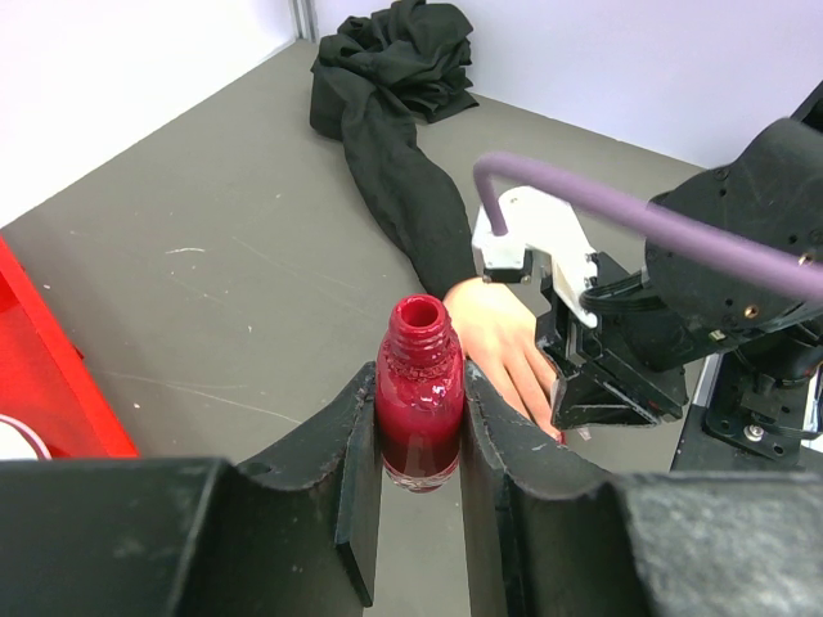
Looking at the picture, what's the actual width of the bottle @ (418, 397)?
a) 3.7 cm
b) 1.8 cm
b)
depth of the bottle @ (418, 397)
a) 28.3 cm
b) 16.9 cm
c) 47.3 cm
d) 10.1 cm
d)
